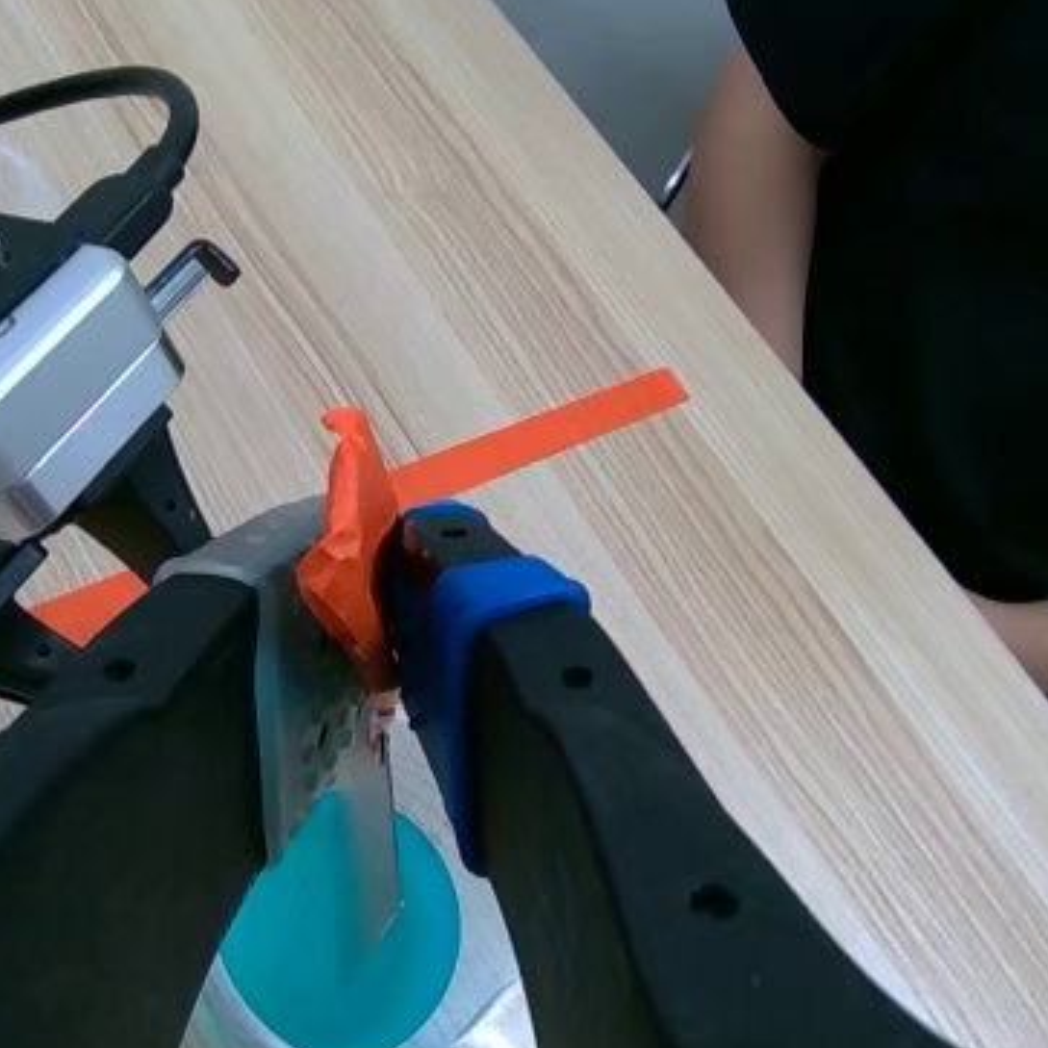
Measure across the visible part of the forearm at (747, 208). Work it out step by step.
True size ≈ 7.9 cm
Opposite edges: (686, 203), (813, 214)
Apparent size = sqrt((813 - 686)^2 + (214 - 203)^2) = 127 px
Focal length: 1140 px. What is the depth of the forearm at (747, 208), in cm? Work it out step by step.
Distance = focal length * true size / apparent size = 1140 * 7.9 / 127 = 70.9 cm
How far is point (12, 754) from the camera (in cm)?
7.6
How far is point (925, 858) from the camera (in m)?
0.44
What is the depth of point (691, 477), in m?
0.50
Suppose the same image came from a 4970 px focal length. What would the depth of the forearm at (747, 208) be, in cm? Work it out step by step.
Distance = focal length * true size / apparent size = 4970 * 7.9 / 127 = 309.2 cm
